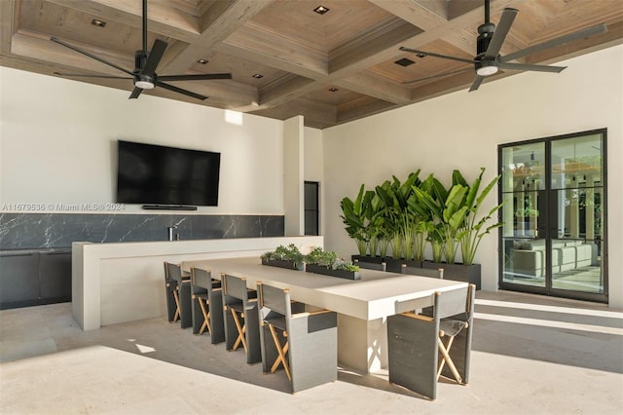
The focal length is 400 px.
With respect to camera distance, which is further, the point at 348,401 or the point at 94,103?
the point at 94,103

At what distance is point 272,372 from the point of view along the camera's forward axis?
9.80ft

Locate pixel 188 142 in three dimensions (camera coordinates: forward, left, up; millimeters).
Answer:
(7129, 2178, 1145)

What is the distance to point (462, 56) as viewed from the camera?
5887 mm

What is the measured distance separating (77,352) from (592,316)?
18.0 feet

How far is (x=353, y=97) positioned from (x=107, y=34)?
4584 mm

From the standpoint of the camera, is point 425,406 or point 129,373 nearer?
point 425,406

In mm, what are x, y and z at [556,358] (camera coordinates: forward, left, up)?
(3332, -2024, -1252)

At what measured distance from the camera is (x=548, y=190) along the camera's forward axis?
587cm

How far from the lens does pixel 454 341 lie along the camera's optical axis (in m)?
2.91

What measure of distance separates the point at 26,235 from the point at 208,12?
3979mm

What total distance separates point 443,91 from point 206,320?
548 centimetres

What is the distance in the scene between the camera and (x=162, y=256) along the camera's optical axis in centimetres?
482

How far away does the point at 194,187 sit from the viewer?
7121 millimetres

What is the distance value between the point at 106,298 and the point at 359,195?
16.3ft

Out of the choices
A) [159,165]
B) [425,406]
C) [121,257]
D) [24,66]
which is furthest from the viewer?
[159,165]

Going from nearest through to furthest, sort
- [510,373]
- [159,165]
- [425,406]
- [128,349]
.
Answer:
[425,406], [510,373], [128,349], [159,165]

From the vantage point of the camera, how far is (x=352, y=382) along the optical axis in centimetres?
282

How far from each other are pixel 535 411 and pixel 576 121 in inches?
181

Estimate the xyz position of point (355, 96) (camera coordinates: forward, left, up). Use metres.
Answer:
(8.11, -0.89, 2.22)

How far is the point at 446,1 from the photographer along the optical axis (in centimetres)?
448

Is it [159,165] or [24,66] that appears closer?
[24,66]

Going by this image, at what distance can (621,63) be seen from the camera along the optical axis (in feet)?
16.9
